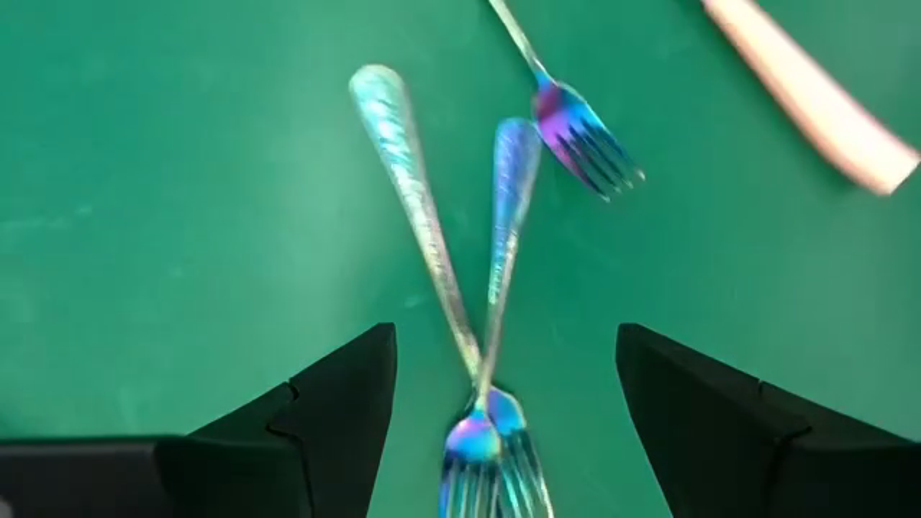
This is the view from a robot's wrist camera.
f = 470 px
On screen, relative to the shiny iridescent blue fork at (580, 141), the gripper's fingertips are lower.
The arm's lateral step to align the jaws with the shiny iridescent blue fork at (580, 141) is 0.037 m right.
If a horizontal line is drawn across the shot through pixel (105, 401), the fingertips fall above it.
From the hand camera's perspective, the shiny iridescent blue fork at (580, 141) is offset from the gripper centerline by 0.037 m up.
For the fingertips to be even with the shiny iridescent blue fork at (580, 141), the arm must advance 0.100 m.
